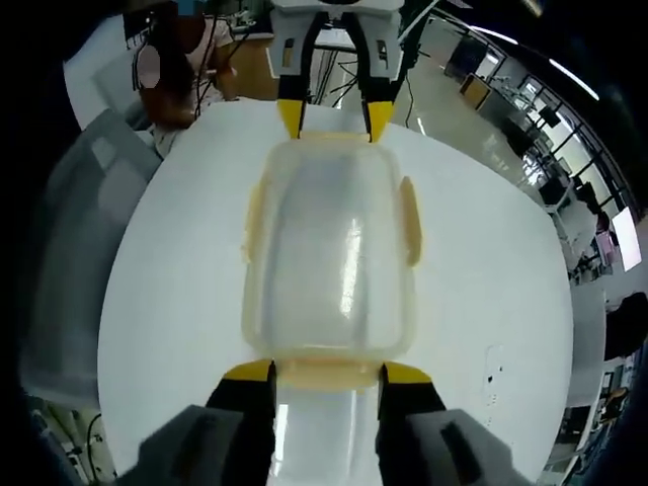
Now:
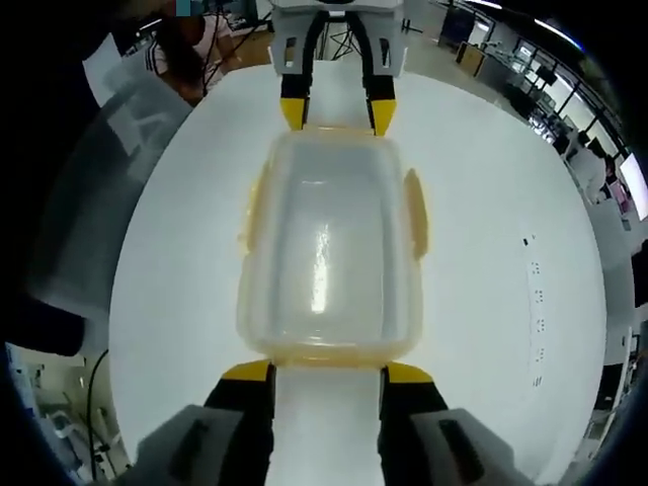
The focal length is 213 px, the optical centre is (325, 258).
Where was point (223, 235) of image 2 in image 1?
[195, 385]
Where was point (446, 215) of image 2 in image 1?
hidden
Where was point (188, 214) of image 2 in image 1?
[157, 348]
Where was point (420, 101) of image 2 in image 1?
[426, 193]
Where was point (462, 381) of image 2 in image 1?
out of view
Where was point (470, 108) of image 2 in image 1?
[478, 193]
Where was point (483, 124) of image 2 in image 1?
[488, 217]
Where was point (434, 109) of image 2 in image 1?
[440, 206]
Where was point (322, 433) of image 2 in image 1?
out of view
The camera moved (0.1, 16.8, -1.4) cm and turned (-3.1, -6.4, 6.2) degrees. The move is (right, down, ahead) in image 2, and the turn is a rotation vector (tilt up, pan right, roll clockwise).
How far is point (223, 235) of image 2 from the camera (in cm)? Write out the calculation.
In image 1: (195, 385)
Lens distortion: too large to triangulate
Depth by eye ≈ 20.6 cm
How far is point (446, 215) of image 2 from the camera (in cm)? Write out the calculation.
In image 1: hidden, so can't triangulate
Depth by eye ≈ 22.0 cm
